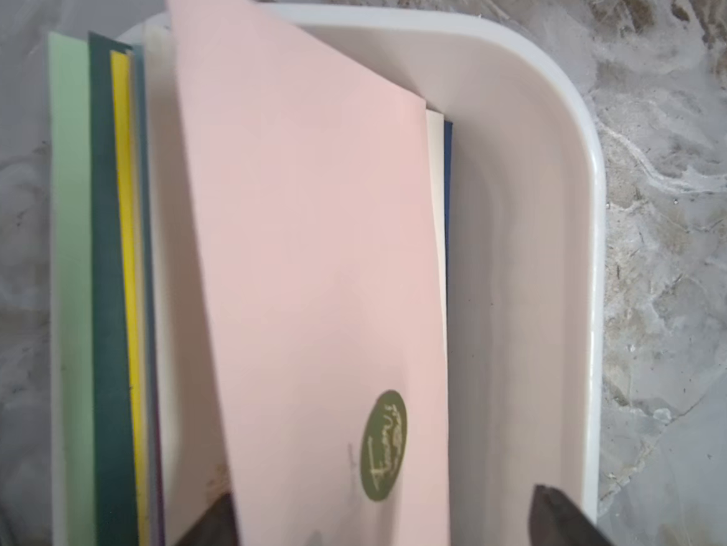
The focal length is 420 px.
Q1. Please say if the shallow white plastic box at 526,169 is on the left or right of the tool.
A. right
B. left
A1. A.

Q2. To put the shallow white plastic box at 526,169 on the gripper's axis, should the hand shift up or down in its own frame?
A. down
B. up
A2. B.

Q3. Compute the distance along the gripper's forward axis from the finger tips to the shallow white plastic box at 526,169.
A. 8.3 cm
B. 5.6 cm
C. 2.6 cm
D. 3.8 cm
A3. A.

